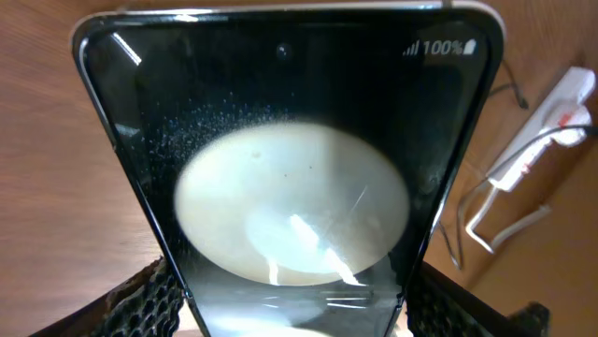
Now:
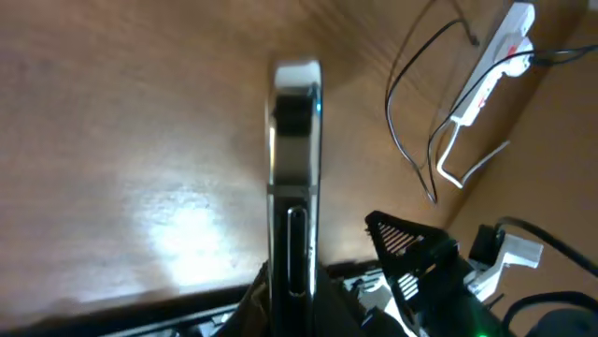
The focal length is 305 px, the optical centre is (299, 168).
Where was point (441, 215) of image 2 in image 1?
[465, 279]
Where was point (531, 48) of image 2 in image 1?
[587, 120]
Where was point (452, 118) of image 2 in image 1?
[490, 181]
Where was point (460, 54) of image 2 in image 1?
[506, 116]
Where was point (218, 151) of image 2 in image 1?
hidden
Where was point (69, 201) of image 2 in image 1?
[66, 241]
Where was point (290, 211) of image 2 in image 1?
moved
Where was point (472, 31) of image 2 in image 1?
[521, 94]
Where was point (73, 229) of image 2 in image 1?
[65, 269]
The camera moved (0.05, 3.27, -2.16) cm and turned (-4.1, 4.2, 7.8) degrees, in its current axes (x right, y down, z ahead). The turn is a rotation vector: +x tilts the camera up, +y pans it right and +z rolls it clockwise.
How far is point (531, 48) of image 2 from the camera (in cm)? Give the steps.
Same point in image 1: (587, 120)
Lens distortion: small
Corrected for the turn = (587, 120) rotated by (4.1, -4.2, -7.8) degrees = (542, 65)
Shift in y = 65 - 48 = 17 px
Pixels from centre = 65 - 168 = -103 px
Depth = (focal length * move down - pixels from centre * move ahead) / shift = (305 * 3.27 - (-103) * (-2.16)) / 17 = (997.35 - 222.48) / 17 = 774.87 / 17 = 45.6 cm
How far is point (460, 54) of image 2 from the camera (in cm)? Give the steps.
Same point in image 1: (506, 116)
Lens distortion: small
Corrected for the turn = (506, 116) rotated by (4.1, -4.2, -7.8) degrees = (468, 71)
Shift in y = 71 - 54 = 17 px
Pixels from centre = 71 - 168 = -97 px
Depth = (focal length * move down - pixels from centre * move ahead) / shift = (305 * 3.27 - (-97) * (-2.16)) / 17 = (997.35 - 209.52) / 17 = 787.83 / 17 = 46.3 cm
